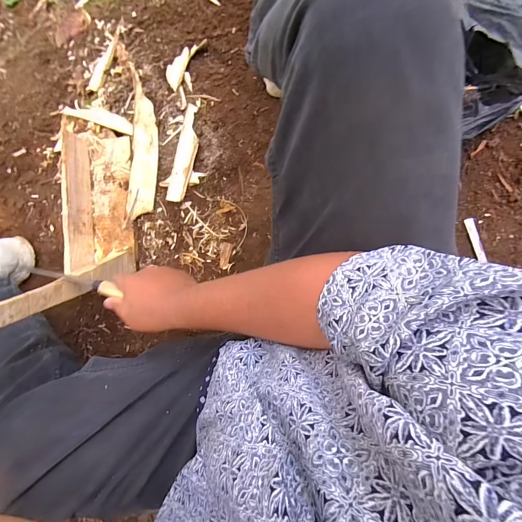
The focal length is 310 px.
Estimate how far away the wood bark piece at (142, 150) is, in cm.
62.7
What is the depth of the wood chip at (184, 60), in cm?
64.8
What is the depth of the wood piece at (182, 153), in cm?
61.7
